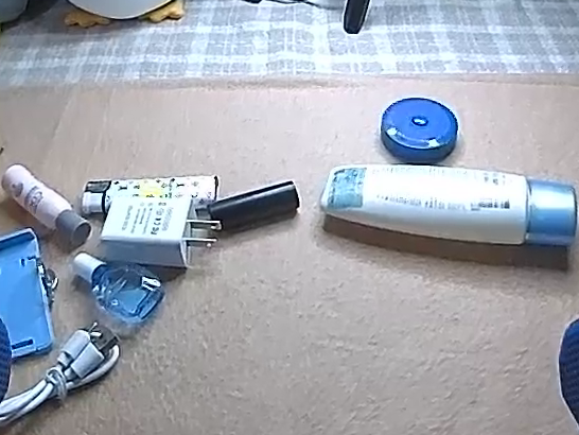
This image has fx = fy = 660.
longest dimension the white lotion bottle at (x=423, y=199)
[cm] Digits only.

14.1

Measure the small blue bottle at (x=122, y=290) to the white lotion bottle at (x=423, y=199), straight line. [cm] Digits only.

16.8

Is the white lotion bottle at (x=423, y=199) small enough across to fit a 3 centimeters opening? (yes/no)

No.

